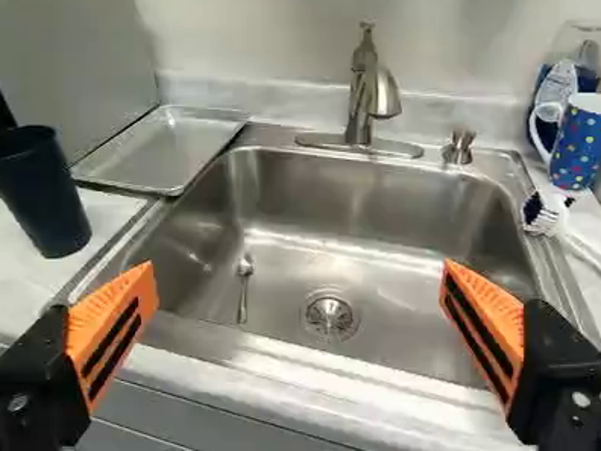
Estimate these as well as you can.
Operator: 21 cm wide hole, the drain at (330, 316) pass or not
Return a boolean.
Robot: true
